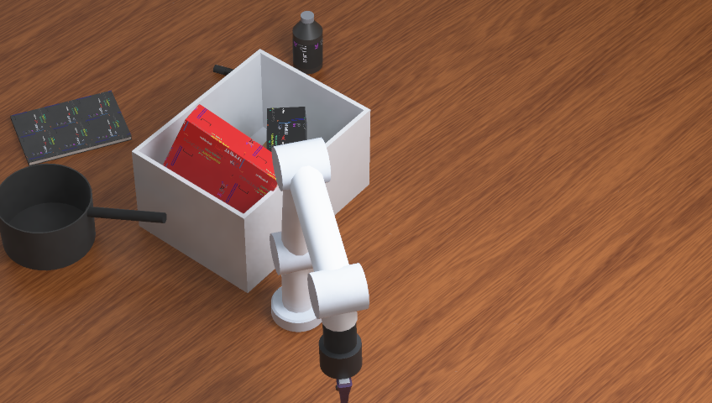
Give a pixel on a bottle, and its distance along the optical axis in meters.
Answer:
(307, 44), 4.524 meters

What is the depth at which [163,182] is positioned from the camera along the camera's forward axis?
408.8cm

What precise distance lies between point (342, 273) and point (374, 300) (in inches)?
22.23

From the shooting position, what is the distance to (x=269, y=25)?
185.12 inches

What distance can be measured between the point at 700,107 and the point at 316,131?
34.37 inches

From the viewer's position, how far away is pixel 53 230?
423.9 centimetres

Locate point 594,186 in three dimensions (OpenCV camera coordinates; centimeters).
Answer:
(51.2, -3.2, 434.5)

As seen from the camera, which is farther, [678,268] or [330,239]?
[678,268]

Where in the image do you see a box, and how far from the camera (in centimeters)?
(222, 160), 403.3 centimeters

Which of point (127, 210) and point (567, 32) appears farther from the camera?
point (567, 32)

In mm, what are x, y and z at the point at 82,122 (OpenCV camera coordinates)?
(-601, -173, 4456)

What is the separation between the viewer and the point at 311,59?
4556 mm

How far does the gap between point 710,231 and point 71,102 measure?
1.43 m

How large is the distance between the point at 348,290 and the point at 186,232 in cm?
69.0

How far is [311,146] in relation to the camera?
370.1 cm

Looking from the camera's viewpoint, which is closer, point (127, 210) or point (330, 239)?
point (330, 239)

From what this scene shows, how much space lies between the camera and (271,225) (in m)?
4.07

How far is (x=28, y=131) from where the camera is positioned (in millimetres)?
4436

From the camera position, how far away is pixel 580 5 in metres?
4.76
